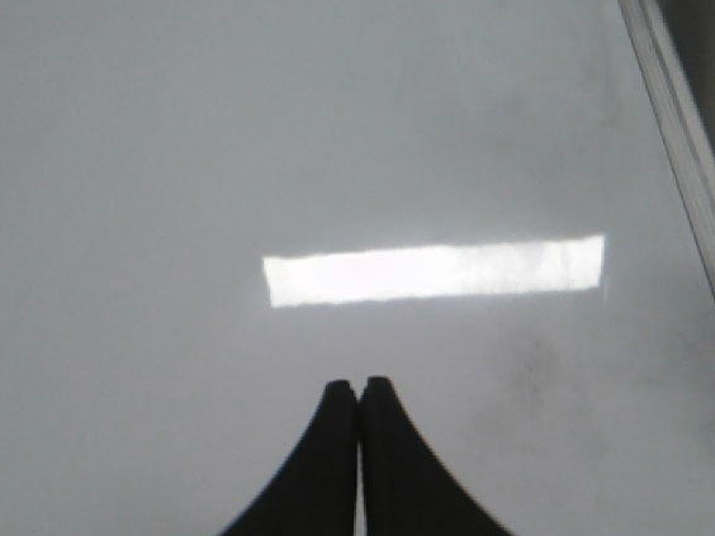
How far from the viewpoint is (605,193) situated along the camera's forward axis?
1.018 feet

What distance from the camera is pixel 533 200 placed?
12.19 inches

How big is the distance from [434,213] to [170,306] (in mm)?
136

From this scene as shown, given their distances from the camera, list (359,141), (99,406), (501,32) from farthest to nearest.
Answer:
(501,32) > (359,141) > (99,406)

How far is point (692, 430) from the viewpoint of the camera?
0.878 feet

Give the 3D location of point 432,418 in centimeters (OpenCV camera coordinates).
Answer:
(3.3, 6.6, 27.5)

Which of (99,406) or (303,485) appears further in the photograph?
(99,406)

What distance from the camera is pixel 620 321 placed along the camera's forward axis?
0.286 m

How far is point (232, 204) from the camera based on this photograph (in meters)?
0.310

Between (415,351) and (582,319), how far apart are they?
7.9 cm

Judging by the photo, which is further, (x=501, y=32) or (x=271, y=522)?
(x=501, y=32)

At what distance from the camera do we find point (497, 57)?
350 mm

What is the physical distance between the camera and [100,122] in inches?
13.48

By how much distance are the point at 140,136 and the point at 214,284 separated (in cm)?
10.0

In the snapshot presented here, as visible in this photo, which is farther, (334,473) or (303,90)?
(303,90)

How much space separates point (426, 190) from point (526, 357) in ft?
0.319

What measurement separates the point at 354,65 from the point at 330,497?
1.013ft

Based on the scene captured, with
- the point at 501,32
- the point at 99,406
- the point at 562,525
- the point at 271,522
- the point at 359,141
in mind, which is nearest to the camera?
the point at 271,522

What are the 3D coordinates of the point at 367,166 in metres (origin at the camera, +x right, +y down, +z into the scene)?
(0.005, -0.053, 0.321)

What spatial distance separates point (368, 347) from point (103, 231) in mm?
145

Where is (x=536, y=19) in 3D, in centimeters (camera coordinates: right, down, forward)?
(10.4, -14.4, 35.8)

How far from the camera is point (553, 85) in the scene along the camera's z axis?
13.45 inches

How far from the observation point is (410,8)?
0.365 meters
